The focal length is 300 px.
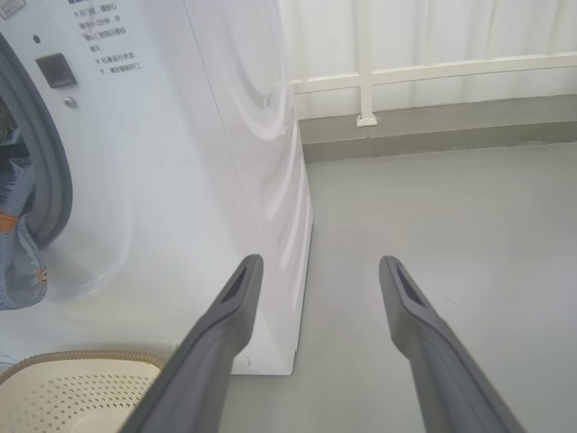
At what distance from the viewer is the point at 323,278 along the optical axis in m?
0.633

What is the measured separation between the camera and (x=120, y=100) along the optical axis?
223mm

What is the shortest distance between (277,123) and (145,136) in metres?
0.270

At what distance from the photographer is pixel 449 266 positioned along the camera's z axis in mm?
594

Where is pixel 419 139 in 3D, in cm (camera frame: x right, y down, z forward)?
(45.1, -26.7, 100.3)

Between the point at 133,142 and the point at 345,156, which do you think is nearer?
the point at 133,142

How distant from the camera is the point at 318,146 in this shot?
1.085 meters

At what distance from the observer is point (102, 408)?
48.5 centimetres

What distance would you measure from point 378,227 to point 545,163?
584mm

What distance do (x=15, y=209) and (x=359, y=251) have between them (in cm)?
58.7

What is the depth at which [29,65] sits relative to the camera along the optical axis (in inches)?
9.39

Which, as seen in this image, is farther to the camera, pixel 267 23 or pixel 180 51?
pixel 267 23

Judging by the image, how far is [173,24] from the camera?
0.698 feet

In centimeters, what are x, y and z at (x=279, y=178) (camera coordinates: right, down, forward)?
(-1.3, -5.9, 46.6)

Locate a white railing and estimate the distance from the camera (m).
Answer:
(469, 66), 0.977 m

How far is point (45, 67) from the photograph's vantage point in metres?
0.236

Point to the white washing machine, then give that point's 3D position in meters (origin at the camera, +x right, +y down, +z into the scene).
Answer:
(180,180), at (-0.089, -0.030, 0.255)

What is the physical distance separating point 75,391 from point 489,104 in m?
1.456

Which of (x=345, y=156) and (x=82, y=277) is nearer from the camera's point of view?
(x=82, y=277)
